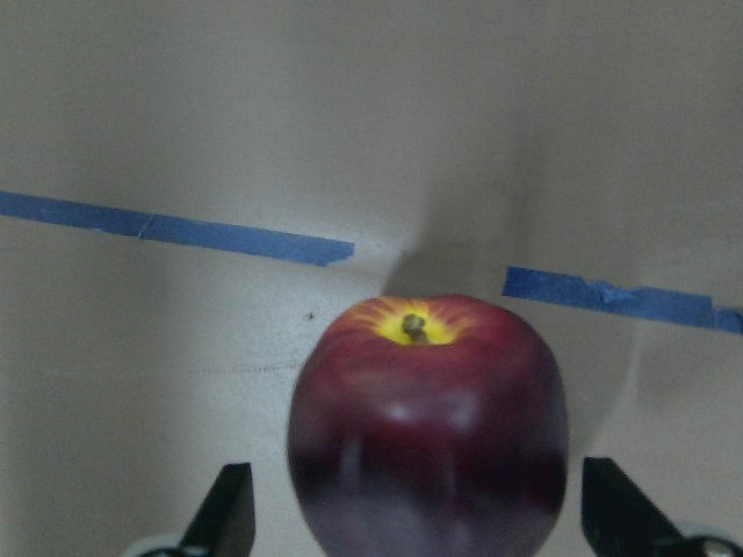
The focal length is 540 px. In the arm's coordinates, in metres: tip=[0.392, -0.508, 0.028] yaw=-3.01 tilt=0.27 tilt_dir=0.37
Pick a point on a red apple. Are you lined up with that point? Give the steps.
Red apple: pixel (430, 422)
Where the gripper would land: (413, 472)
Offset right in the picture: about 0.010 m
Offset up in the picture: about 0.031 m
Picture right, in the arm's axes = (cos(yaw), sin(yaw)) = (cos(-3.01), sin(-3.01)) = (-0.991, -0.131)
Picture up, in the arm's axes = (-sin(yaw), cos(yaw)) = (0.131, -0.991)
Move = offset right * picture right + offset up * picture up = 0.010 * (-0.991, -0.131) + 0.031 * (0.131, -0.991) = (-0.006, -0.032) m
Target = tip + move = (0.392, -0.508) + (-0.006, -0.032) = (0.386, -0.540) m
Length of the move = sqrt((-0.006)^2 + (-0.032)^2) = 0.033 m
Lined up (within 0.02 m)? 0.033 >= 0.02, so no
